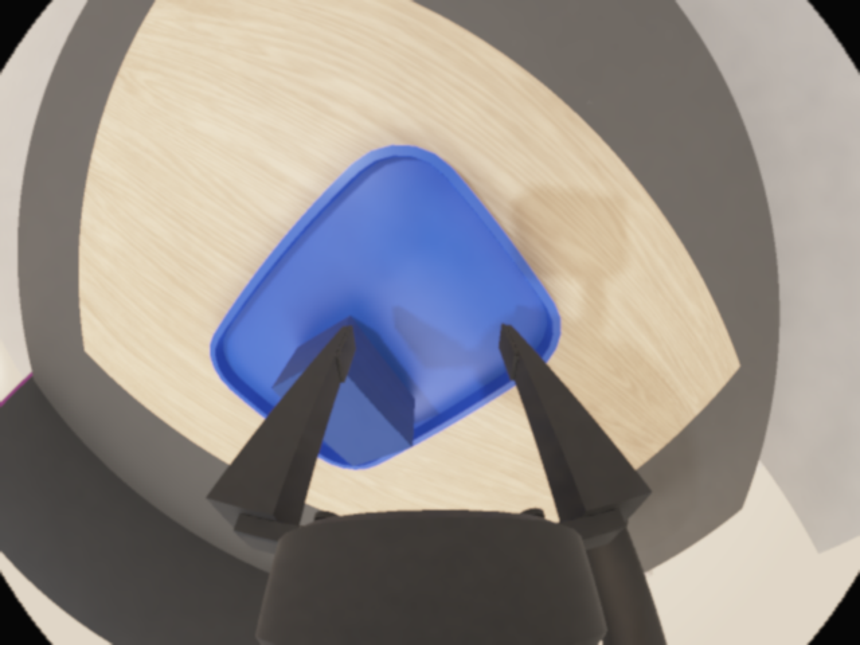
the tray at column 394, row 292 horizontal side vs hand ... left
fingertip distance (the block) (inches) ... 2.1
the spot at column 410, row 266 distance (gripper tips) (inches) ... 2.0
